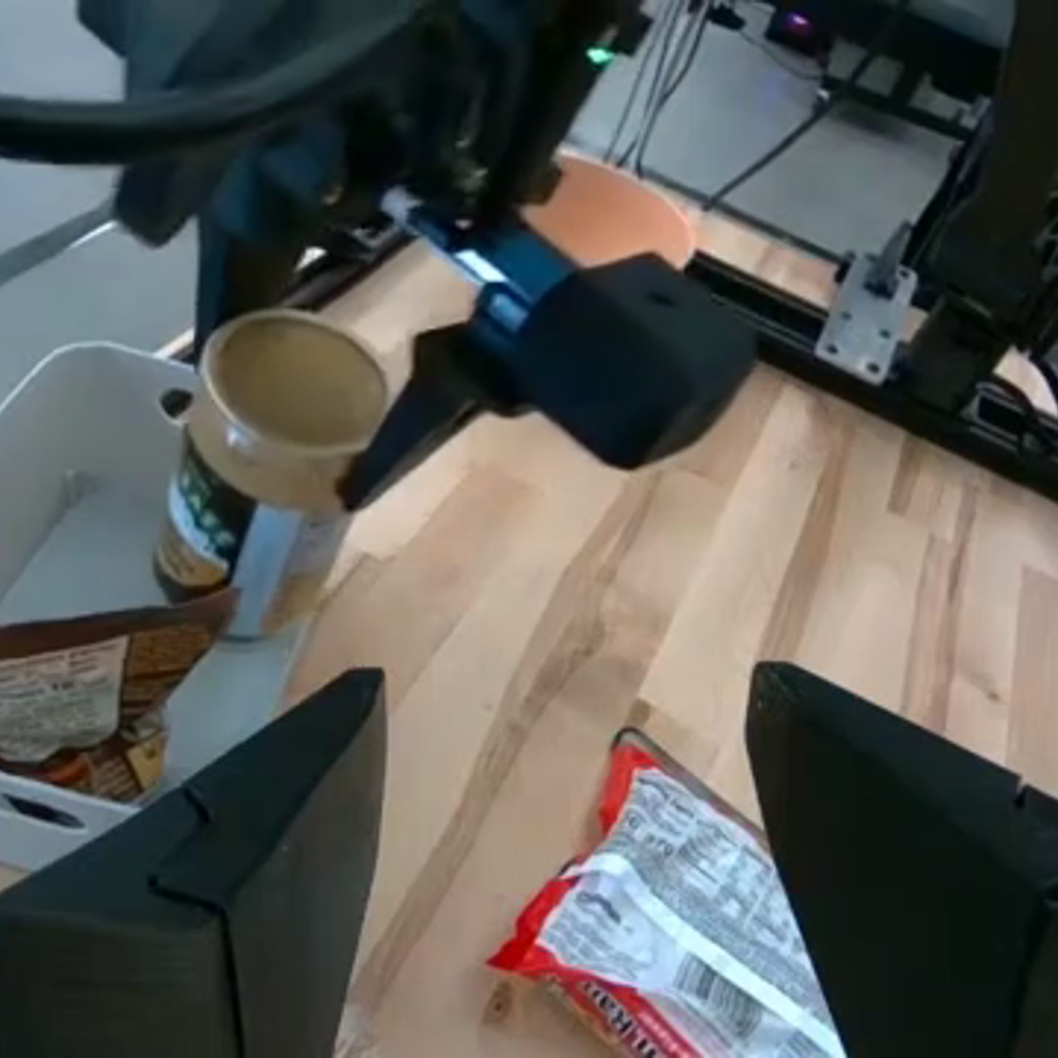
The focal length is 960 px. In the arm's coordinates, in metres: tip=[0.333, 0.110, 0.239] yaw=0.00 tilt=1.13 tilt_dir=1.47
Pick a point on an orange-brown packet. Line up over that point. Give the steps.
Orange-brown packet: at (77, 686)
Where the gripper would land: below the picture
Error right in the picture ~ -0.098 m
Error up in the picture ~ 0.102 m
Picture right, in the arm's axes = (cos(yaw), sin(yaw)) = (cos(0.00), sin(0.00)) = (1.000, 0.000)
Picture up, in the arm's axes = (-sin(yaw), cos(yaw)) = (0.000, 1.000)
Move = error right * picture right + error up * picture up = -0.098 * (1.000, 0.000) + 0.102 * (0.000, 1.000) = (-0.098, 0.102) m
New position = tip + move = (0.333, 0.110) + (-0.098, 0.102) = (0.235, 0.212) m
Distance to move = sqrt((-0.098)**2 + 0.102**2) = 0.141 m
Lined up before moving (within 0.02 m)? 0.141 >= 0.02, so no
